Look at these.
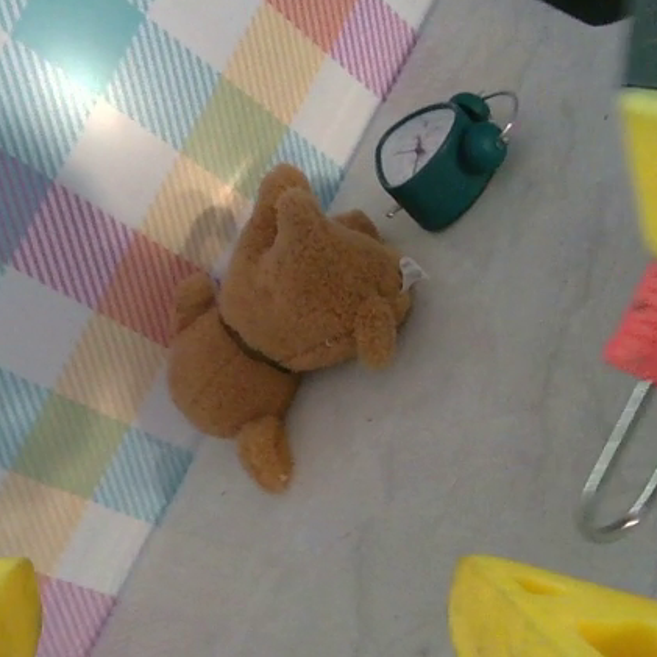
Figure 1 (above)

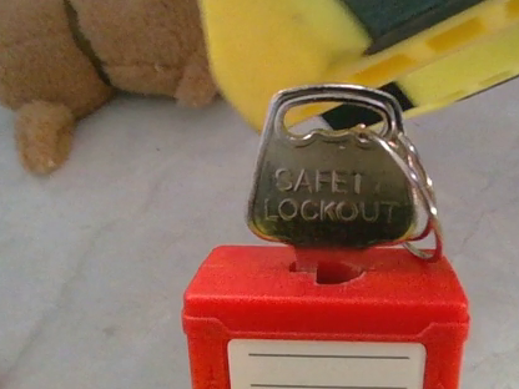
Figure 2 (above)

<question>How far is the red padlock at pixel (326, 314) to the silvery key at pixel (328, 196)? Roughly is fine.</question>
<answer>2 cm</answer>
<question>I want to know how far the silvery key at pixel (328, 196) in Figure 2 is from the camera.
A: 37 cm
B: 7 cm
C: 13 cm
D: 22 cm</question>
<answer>B</answer>
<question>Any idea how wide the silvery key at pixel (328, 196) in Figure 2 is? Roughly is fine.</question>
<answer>3 cm</answer>
